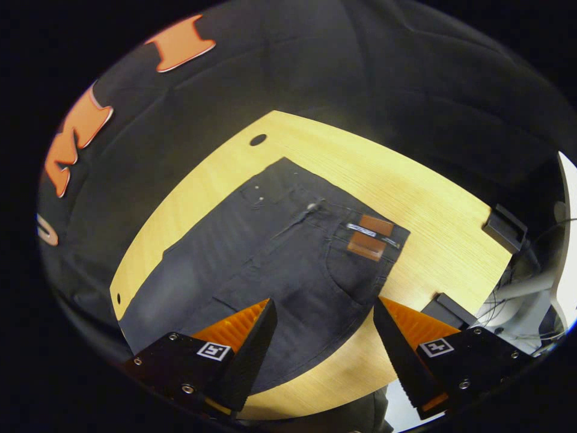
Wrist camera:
I'd like to know how much farther the counter at (414, 198) is than the point at (398, 228) from where the camera is.
by 35 mm
I'd like to know how much farther the point at (160, 231) is than the point at (422, 189) from where the camera is.
by 237 mm
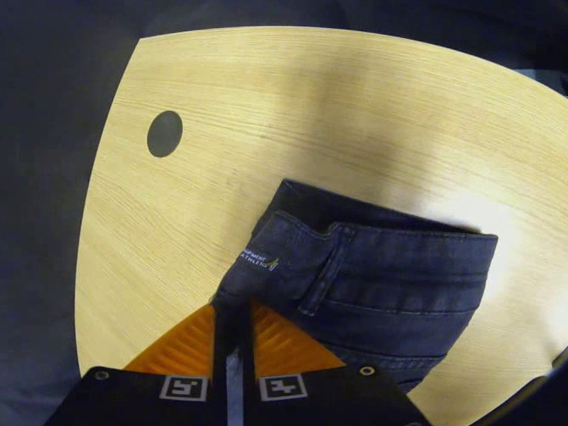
I'd like to know how much farther the light wooden table at (361, 114) is than the small white label at (258, 260) from where the camera is.
by 44 mm
I'd like to know how much farther the point at (215, 96) is than the point at (383, 354) from where the camera is.
by 78 mm
